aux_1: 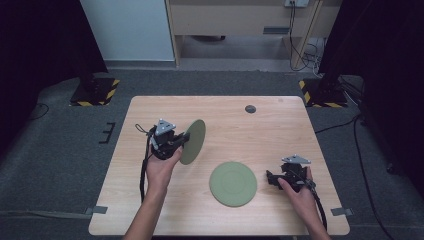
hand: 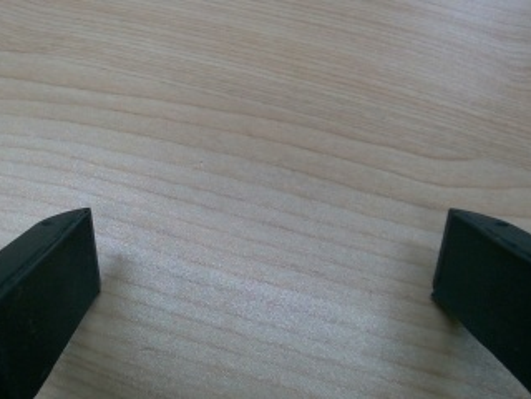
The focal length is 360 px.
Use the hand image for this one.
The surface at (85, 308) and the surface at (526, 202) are 4.9 inches apart.
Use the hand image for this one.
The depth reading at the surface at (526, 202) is 4.4 inches.
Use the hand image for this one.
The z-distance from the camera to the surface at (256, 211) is 4.1 inches.
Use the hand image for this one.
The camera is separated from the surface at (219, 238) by 4.0 inches.
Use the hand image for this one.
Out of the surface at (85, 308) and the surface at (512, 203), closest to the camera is the surface at (85, 308).
